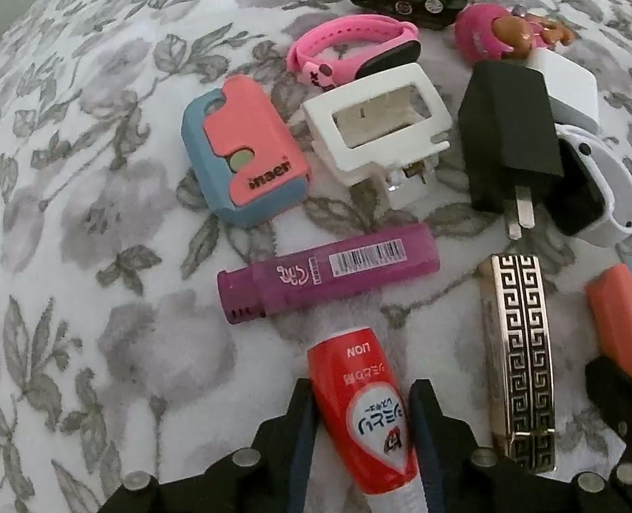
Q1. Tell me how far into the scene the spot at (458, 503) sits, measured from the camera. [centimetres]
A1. The depth is 6.0 cm.

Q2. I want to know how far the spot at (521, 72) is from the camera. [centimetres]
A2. Roughly 11.5 cm from the viewpoint.

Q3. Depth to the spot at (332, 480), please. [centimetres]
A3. 11.2 cm.

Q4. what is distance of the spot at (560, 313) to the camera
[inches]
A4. 4.8 in or so.

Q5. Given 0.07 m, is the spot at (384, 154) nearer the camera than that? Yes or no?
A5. No

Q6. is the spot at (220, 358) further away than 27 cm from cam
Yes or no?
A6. No

